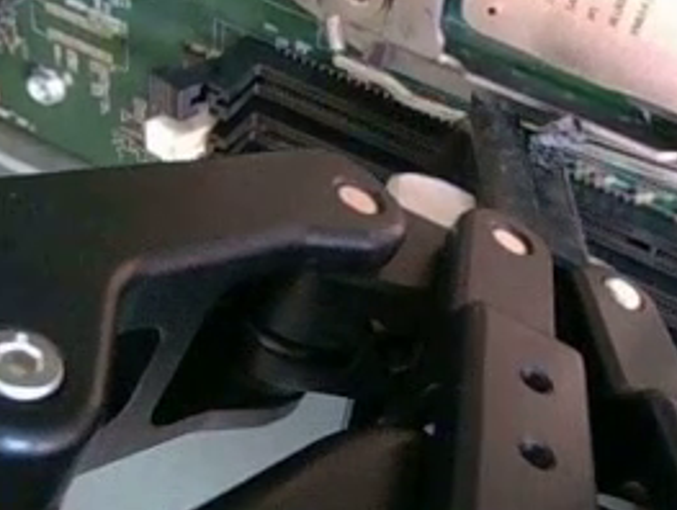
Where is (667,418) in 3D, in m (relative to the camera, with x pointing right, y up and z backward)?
(0.032, -0.016, -0.096)

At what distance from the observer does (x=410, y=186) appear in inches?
4.96

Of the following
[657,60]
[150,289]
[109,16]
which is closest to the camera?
[150,289]

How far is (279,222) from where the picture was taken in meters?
0.103

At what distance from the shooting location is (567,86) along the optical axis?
14.7 cm

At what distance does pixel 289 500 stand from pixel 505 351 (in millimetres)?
25

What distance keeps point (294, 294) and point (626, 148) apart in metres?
0.063

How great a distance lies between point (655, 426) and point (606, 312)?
0.069 ft

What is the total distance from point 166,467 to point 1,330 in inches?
3.77

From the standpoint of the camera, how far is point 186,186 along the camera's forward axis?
10.3 centimetres

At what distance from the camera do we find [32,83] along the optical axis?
20.5cm

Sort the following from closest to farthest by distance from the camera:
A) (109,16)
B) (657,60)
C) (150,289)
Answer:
(150,289) → (657,60) → (109,16)

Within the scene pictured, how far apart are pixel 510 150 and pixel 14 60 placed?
11.2 centimetres

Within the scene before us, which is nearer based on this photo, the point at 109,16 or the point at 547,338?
the point at 547,338

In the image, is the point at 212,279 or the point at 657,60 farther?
the point at 657,60

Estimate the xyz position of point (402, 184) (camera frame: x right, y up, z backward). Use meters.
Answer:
(0.008, 0.009, -0.126)

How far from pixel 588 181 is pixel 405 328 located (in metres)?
0.060

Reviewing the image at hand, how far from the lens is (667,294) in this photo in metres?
0.159

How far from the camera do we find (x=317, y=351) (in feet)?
0.363

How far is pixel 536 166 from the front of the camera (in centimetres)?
14.5

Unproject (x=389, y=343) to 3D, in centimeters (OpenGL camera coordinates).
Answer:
(0.6, -1.0, -11.2)

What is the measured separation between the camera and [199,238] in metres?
0.096
